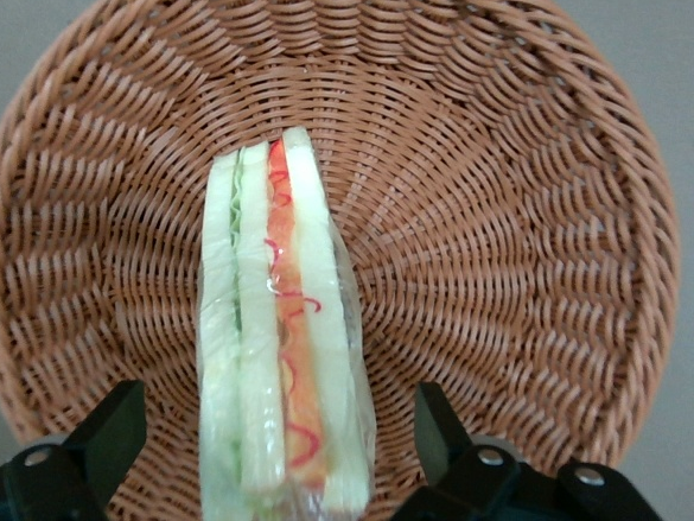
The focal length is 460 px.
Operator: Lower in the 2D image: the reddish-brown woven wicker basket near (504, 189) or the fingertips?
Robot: The fingertips.
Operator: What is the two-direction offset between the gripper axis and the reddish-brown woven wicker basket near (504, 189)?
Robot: Right: 0.103 m / up: 0.067 m.
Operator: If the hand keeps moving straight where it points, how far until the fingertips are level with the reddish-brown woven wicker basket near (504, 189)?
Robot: 0.071 m.
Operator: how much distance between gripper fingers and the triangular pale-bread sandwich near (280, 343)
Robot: 0.031 m.
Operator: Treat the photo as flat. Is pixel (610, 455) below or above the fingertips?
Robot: Below.
